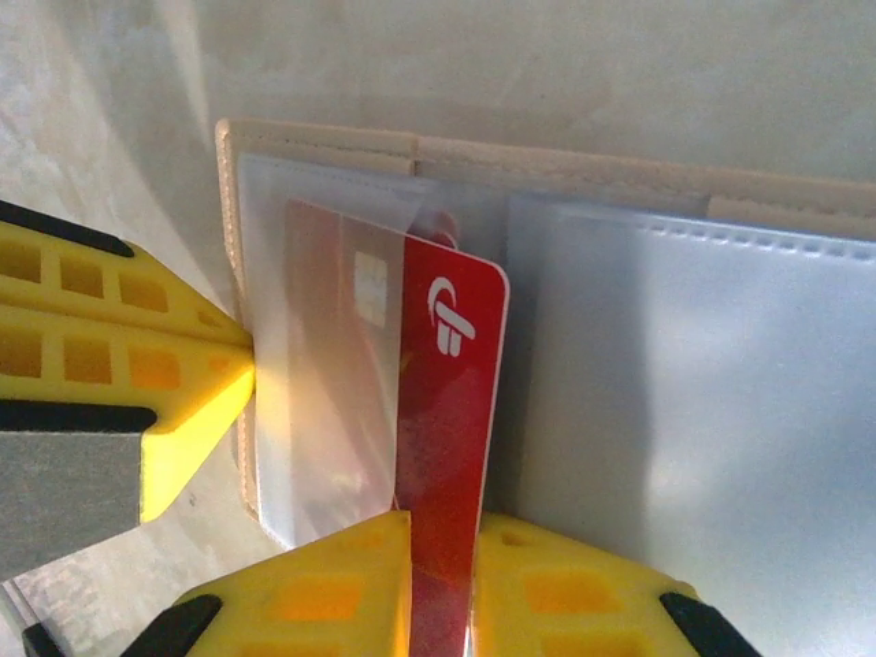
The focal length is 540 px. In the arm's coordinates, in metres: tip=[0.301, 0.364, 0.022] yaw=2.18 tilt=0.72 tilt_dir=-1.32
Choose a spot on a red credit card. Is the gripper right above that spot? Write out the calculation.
Red credit card: at (455, 411)
Spot straight below the gripper: (441, 537)
Offset right in the image ≈ 0.007 m
Offset up in the image ≈ 0.028 m
Image right, in the arm's axes = (cos(yaw), sin(yaw)) = (cos(2.18), sin(2.18)) = (-0.572, 0.820)
Image up, in the arm's axes = (-sin(yaw), cos(yaw)) = (-0.820, -0.572)
Move = offset right · image right + offset up · image up = 0.007 · (-0.572, 0.820) + 0.028 · (-0.820, -0.572) = (-0.027, -0.010) m
Target = tip + move = (0.301, 0.364) + (-0.027, -0.010) = (0.274, 0.354) m
Distance to move = √((-0.027)² + (-0.010)²) = 0.029 m
Lined up (within 0.02 m)? 0.029 ≥ 0.02, so no
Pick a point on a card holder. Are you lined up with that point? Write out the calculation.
Card holder: at (548, 162)
Spot straight below the gripper: (441, 537)
Offset right in the image ≈ 0.012 m
Offset up in the image ≈ 0.063 m
Image right, in the arm's axes = (cos(yaw), sin(yaw)) = (cos(2.18), sin(2.18)) = (-0.572, 0.820)
Image up, in the arm's axes = (-sin(yaw), cos(yaw)) = (-0.820, -0.572)
Move = offset right · image right + offset up · image up = 0.012 · (-0.572, 0.820) + 0.063 · (-0.820, -0.572) = (-0.059, -0.026) m
Target = tip + move = (0.301, 0.364) + (-0.059, -0.026) = (0.242, 0.338) m
Distance to move = √((-0.059)² + (-0.026)²) = 0.064 m
Lined up (within 0.02 m)? 0.064 ≥ 0.02, so no
